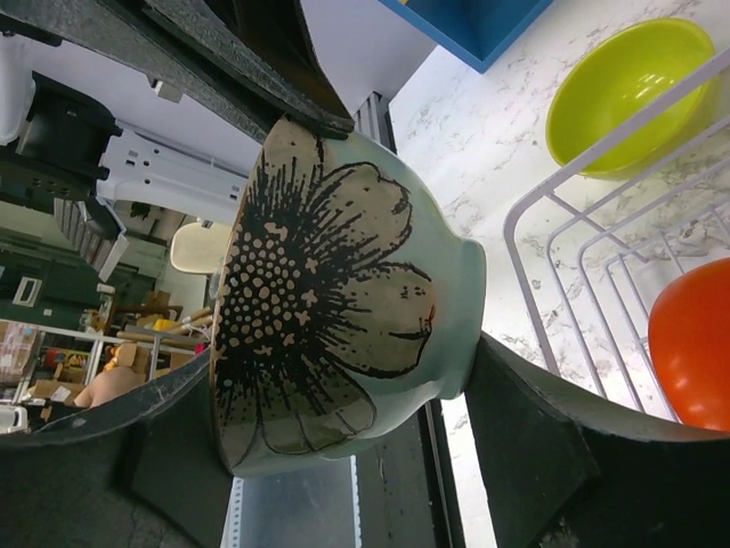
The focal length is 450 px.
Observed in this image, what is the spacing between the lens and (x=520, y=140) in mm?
452

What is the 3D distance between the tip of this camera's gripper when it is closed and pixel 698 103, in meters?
0.261

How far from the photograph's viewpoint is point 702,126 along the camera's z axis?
0.928ft

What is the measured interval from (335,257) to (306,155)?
0.026m

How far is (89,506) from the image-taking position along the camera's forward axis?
6.0 centimetres

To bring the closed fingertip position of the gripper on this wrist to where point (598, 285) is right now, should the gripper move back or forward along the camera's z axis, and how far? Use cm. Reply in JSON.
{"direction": "forward", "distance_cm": 19.6}

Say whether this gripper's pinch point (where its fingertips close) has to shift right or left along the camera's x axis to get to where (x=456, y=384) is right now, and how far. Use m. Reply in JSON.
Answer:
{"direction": "right", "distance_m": 0.029}

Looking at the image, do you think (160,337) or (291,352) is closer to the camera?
(291,352)

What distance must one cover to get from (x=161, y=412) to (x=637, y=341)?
32.2cm

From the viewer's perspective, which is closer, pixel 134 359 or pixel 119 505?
pixel 119 505

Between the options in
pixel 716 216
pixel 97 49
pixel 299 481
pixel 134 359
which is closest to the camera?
pixel 97 49

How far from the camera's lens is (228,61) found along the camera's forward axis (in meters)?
0.110

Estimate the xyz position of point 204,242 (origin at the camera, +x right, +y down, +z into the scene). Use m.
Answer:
(-0.742, -0.152, 2.088)

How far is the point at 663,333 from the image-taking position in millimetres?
187

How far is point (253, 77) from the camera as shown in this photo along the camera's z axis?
11.1 cm

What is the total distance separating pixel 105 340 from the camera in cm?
354.6

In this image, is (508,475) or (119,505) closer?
(119,505)

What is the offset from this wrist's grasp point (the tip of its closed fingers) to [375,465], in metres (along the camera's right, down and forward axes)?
(0.016, 0.193, 0.352)

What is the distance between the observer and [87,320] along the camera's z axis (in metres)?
4.775

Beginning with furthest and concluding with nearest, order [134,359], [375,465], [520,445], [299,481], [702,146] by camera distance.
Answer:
1. [134,359]
2. [299,481]
3. [375,465]
4. [702,146]
5. [520,445]

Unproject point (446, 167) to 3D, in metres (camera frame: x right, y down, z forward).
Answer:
(0.102, -0.131, 0.543)

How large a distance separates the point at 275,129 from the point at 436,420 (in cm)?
39.8

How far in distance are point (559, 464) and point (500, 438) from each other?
34 millimetres

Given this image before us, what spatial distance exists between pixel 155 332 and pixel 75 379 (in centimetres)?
64.0

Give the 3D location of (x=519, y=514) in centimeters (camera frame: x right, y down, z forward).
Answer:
(3.4, 5.2, 9.6)

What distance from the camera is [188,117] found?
2.513 feet

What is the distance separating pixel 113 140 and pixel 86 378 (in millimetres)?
3591
